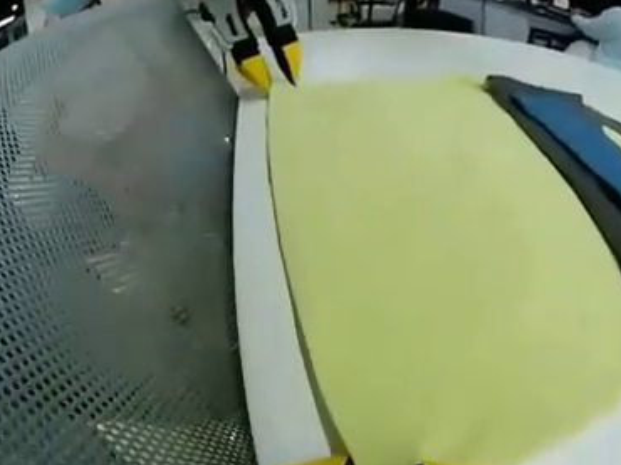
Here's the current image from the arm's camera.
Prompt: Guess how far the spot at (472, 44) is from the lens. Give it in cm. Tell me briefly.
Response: Approximately 54.5 centimetres.

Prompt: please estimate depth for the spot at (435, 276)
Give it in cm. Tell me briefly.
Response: Somewhere near 16.6 centimetres.

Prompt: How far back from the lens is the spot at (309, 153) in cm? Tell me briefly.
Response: About 25.5 centimetres.

